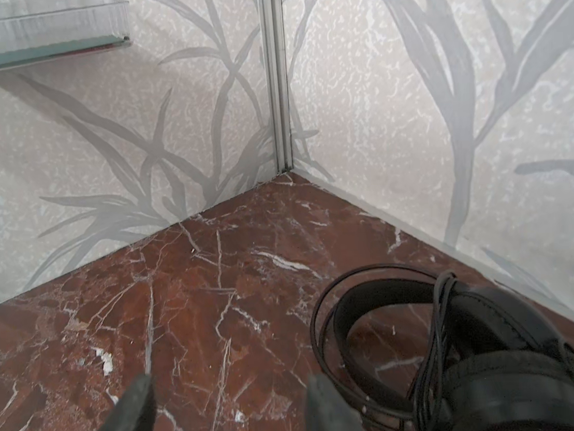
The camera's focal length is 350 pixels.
> How far into the scene is the back wall at <569, 229>, counting from the camera (cm)?
About 46.5 cm.
> How far into the scene is the point at <463, 123>, counting from the camera (cm)?
About 50.8 cm.
> How far into the scene is the point at <162, 194>, counting from the camera (cm)?
About 70.4 cm.
> How far into the scene is the point at <534, 363>, counting from the camera (cm)?
About 30.4 cm.
> How far into the scene is the point at <290, 127>, counting from the camera (cm)?
About 80.1 cm.
